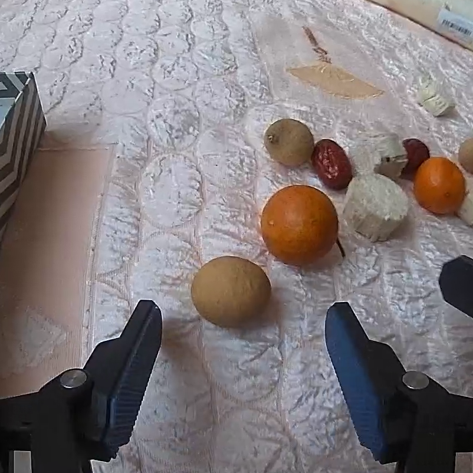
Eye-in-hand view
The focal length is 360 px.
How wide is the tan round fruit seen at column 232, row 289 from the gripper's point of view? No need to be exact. 0.03 m
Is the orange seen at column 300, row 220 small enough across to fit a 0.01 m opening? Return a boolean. false
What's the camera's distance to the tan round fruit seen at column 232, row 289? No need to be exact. 0.12 m
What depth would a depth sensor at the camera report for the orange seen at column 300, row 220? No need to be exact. 0.14 m
